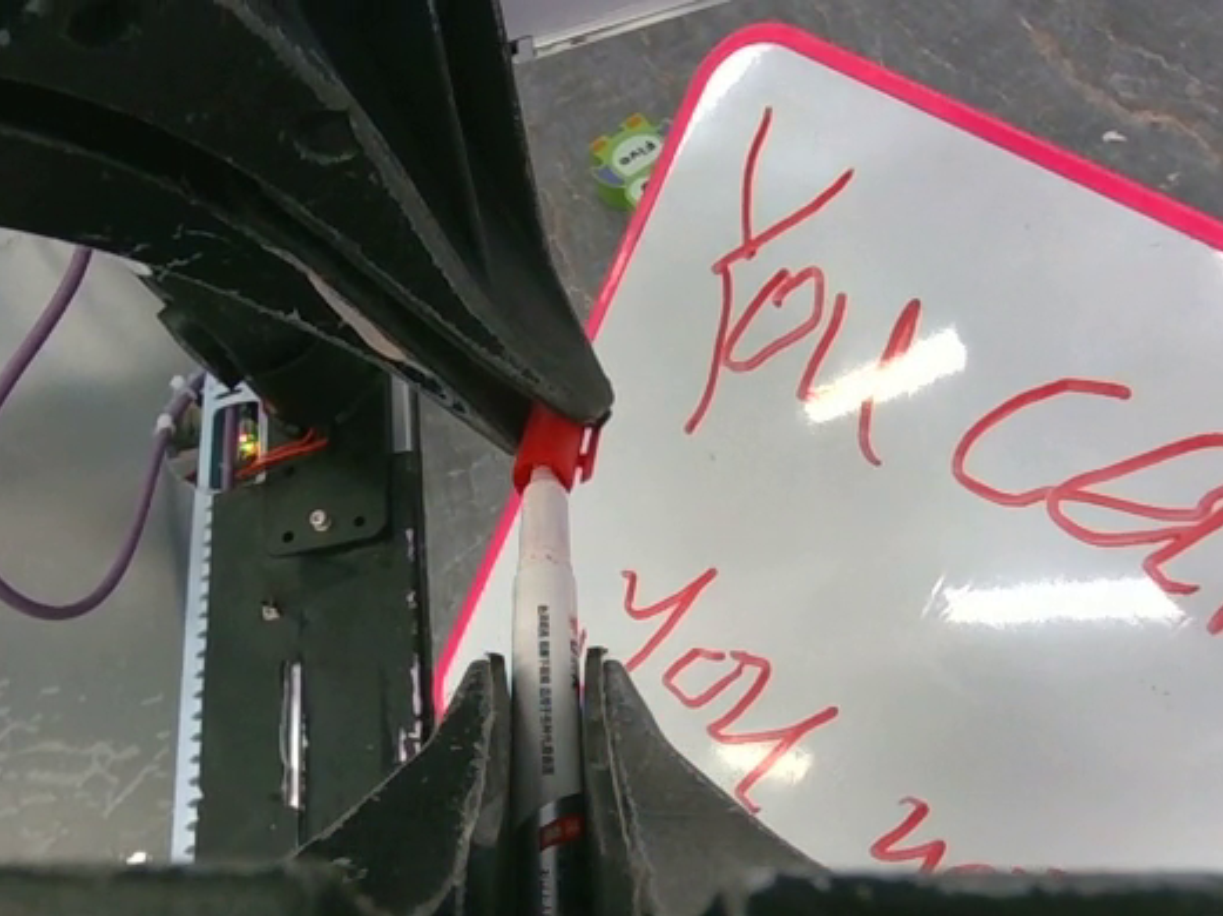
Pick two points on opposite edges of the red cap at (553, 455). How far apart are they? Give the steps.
Physical size: about 1.4 cm
Edges: (519, 444), (590, 469)
Size in pixels = sqrt((590 - 519)^2 + (469 - 444)^2) = 75 px
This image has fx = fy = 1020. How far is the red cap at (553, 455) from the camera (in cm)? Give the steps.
Distance = focal length * physical size / size in pixels = 1020 * 1.4 / 75 = 19.0 cm
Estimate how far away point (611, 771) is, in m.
0.095
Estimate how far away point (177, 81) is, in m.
0.114
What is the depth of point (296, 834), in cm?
46.6
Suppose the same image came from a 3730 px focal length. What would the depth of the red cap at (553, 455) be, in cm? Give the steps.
Distance = focal length * physical size / size in pixels = 3730 * 1.4 / 75 = 69.6 cm
